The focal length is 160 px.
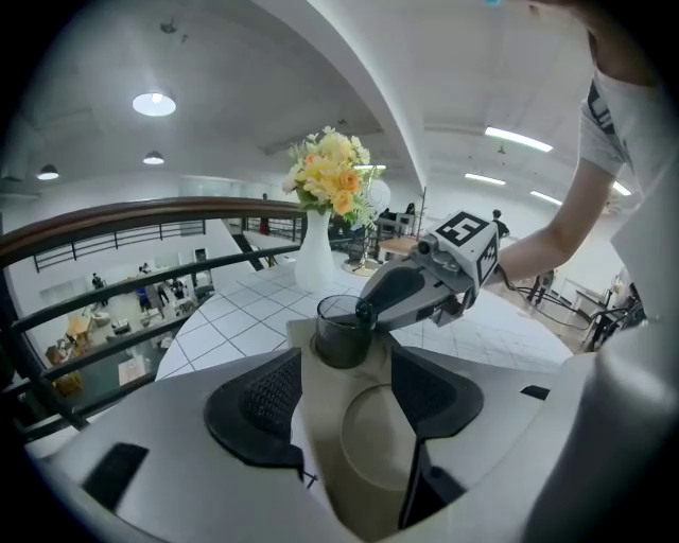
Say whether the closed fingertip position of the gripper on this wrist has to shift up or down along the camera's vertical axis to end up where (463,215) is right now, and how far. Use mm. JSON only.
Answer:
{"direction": "up", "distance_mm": 127}

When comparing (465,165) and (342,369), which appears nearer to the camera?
(342,369)

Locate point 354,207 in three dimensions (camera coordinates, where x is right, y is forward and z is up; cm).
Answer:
(1.8, 27.2, 11.2)

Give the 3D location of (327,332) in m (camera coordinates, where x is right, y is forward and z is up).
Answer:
(-0.014, 0.124, -0.049)

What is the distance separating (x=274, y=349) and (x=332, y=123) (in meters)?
4.50

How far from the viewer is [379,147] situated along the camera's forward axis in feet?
12.69

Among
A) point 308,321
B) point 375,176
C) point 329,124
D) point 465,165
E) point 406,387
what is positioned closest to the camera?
point 406,387

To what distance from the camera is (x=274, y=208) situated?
63.4cm

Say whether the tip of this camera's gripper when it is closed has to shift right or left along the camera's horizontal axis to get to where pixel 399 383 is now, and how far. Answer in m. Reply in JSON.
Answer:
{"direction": "right", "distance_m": 0.024}

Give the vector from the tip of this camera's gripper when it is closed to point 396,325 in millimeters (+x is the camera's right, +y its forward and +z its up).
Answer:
(49, 58, -6)

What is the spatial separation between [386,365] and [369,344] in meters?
0.03

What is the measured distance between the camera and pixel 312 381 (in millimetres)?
113

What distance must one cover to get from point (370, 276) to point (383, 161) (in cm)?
549.0

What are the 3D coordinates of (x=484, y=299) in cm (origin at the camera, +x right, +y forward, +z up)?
(53.0, 49.4, -10.9)

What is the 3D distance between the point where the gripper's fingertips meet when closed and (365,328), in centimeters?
1.7

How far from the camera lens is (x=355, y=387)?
113 mm

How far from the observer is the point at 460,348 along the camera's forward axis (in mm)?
250

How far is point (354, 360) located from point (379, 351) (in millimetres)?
36

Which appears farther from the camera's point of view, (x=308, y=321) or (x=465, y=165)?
(x=465, y=165)

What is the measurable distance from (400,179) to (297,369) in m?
6.38

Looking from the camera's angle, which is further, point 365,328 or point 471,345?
point 471,345

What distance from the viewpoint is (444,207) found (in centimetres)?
497.1

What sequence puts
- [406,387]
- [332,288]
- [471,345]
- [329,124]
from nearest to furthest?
1. [406,387]
2. [471,345]
3. [332,288]
4. [329,124]

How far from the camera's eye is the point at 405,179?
5.07 m

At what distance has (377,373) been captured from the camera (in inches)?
5.03

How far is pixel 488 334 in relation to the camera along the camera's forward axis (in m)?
0.29

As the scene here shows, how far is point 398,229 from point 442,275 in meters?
3.12
